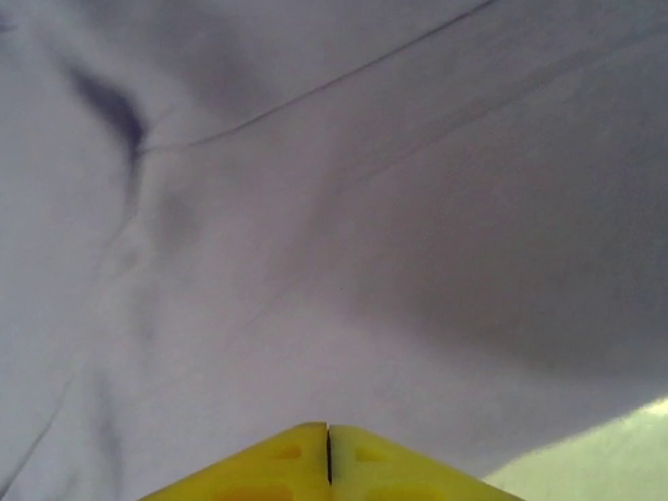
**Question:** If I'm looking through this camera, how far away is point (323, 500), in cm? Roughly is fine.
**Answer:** Somewhere near 7 cm.

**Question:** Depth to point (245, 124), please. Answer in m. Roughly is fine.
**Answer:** Approximately 0.12 m.

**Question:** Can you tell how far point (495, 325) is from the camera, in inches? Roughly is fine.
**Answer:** It's roughly 4 in from the lens.

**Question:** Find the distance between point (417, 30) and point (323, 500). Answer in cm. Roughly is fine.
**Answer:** About 8 cm apart.

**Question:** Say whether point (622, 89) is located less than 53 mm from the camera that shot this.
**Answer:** No

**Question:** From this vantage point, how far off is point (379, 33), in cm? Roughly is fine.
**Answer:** Roughly 10 cm from the viewpoint.

